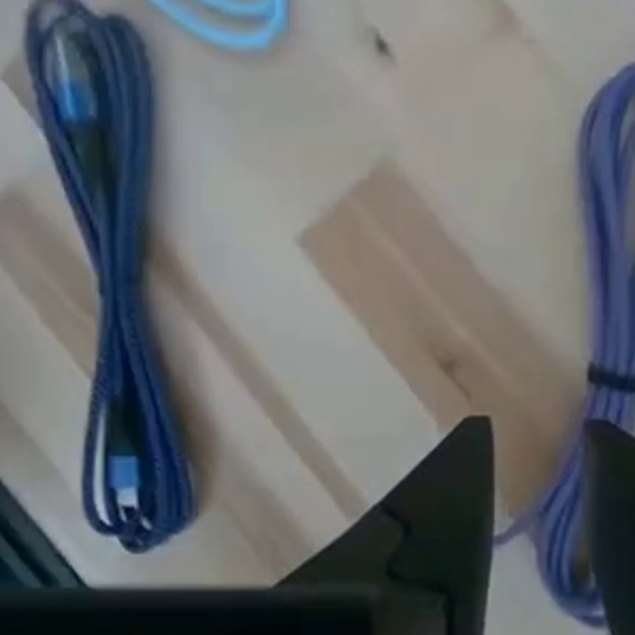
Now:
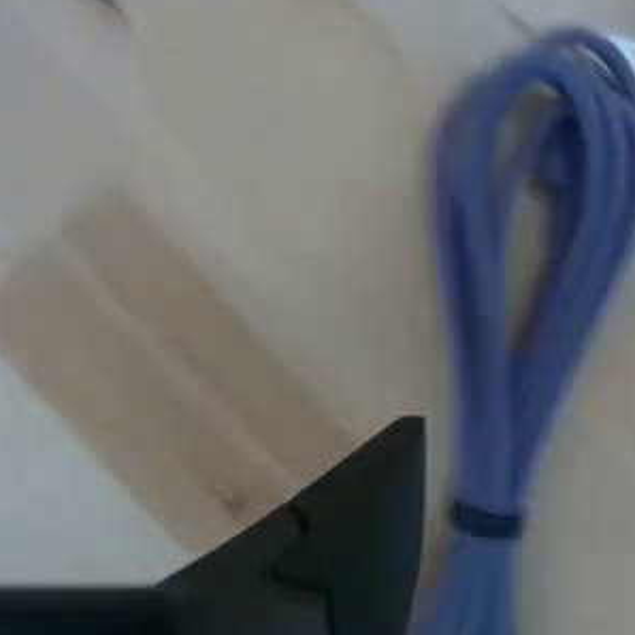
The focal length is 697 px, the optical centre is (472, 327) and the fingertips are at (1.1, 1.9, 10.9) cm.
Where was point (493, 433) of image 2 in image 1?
[617, 324]
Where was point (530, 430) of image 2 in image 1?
out of view
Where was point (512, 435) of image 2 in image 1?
[630, 326]
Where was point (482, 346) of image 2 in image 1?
[611, 268]
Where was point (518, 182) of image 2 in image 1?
out of view
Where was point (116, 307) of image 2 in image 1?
[381, 236]
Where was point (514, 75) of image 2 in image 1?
[632, 82]
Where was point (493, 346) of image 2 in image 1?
[618, 270]
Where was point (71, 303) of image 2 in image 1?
[355, 233]
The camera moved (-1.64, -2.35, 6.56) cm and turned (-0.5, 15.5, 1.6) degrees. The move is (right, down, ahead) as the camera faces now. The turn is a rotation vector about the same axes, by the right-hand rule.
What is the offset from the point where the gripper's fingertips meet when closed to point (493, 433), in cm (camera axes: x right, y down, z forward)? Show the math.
In image 1: (617, 324)
Lens distortion: small
With the camera's turn undone = (617, 324) rotated by (0.5, -15.5, -1.6) degrees = (426, 317)
Disparity in y = 317 - 433 = -116 px
Pixels from centre = 317 - 327 = -10 px
Depth = (focal length * move down - pixels from centre * move ahead) / disparity = (697 * (-2.35) - (-10) * 6.56) / (-116) = (-1637.95 - (-65.6)) / (-116) = -1572.35 / (-116) = 13.6 cm
Right of the camera = (x - centre x) * depth / focal length = (493 - 472) * 13.6 / 697 = 0.4 cm
Down from the camera = (y - centre y) * depth / focal length = (433 - 327) * 13.6 / 697 = 2.1 cm
Offset = (right, down, depth) - fingertips = (0.4, 2.1, 13.6) - (1.1, 1.9, 10.9) = (-0.7, 0.2, 2.7) cm
Between the fingers? no
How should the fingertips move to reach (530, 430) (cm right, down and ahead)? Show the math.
In image 1: out of view, so can't triangulate
Depth by eye: about 12.9 cm
Right of the camera = (x - centre x) * depth / focal length = (530 - 472) * 12.9 / 697 = 1.1 cm
Down from the camera = (y - centre y) * depth / focal length = (430 - 327) * 12.9 / 697 = 1.9 cm
Offset = (right, down, depth) - fingertips = (1.1, 1.9, 12.9) - (1.1, 1.9, 10.9) = (0.0, 0.0, 2.0) cm
Between the fingers? no
